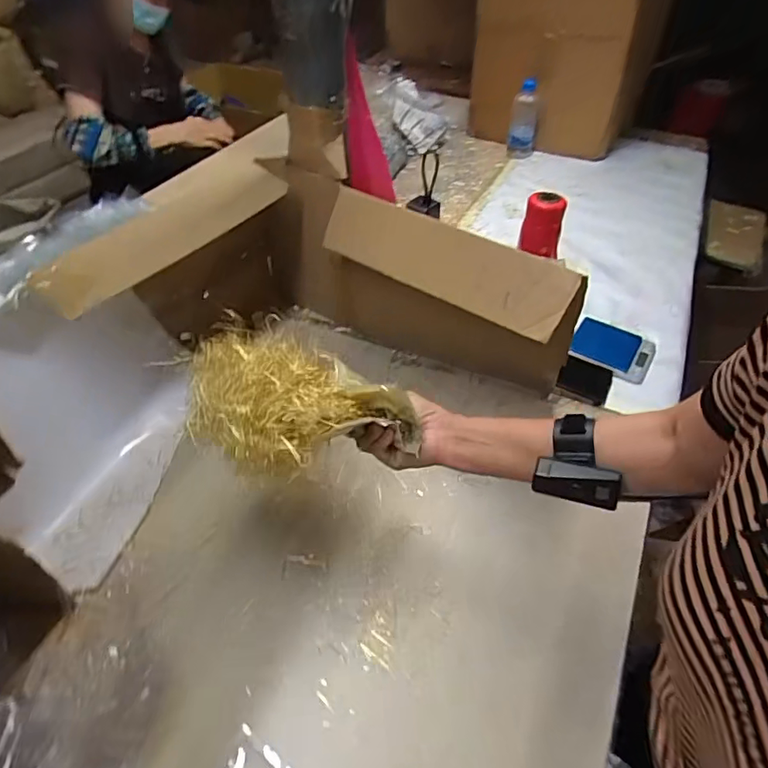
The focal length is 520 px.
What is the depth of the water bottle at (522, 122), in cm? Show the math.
Edges: (530, 77), (518, 158)
Actual size: about 22.5 cm
Size in pixels = sqrt((530 - 518)^2 + (158 - 77)^2) = 82 px
Depth = focal length * actual size / size in pixels = 520 * 22.5 / 82 = 142.7 cm
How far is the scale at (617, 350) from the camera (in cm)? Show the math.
Edges: (574, 331), (650, 366)
Actual size: about 14.1 cm
Size in pixels = sqrt((650 - 574)^2 + (366 - 331)^2) = 84 px
Depth = focal length * actual size / size in pixels = 520 * 14.1 / 84 = 87.3 cm
